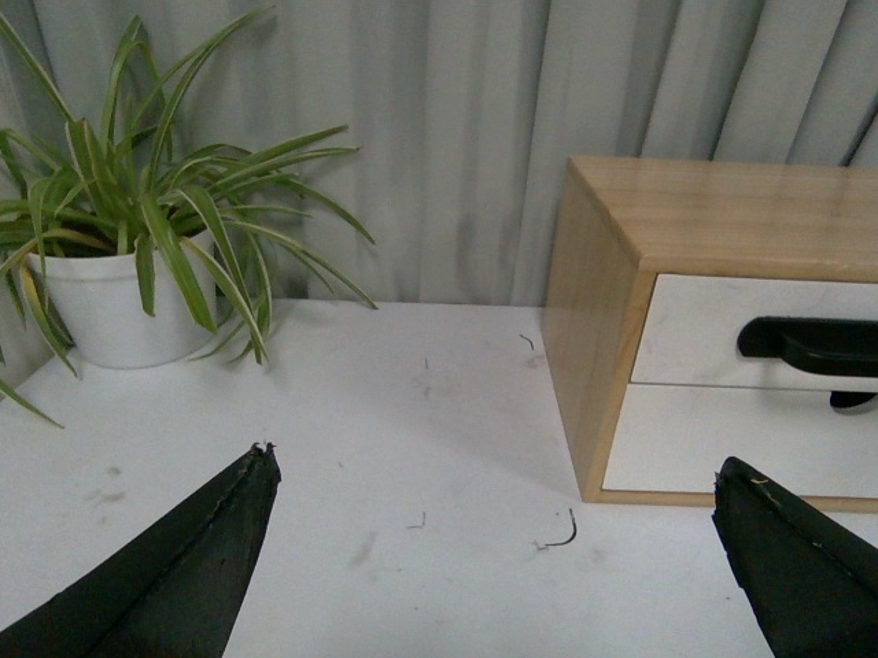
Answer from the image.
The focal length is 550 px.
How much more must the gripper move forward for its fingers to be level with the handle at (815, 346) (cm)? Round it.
20 cm

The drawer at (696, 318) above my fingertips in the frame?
yes

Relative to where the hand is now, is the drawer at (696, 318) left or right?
right

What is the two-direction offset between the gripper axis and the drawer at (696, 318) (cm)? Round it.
right by 15 cm, down by 9 cm

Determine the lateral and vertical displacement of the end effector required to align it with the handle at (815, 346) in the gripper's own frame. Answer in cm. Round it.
right by 22 cm, down by 10 cm

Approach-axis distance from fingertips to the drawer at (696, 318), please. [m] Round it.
0.22 m

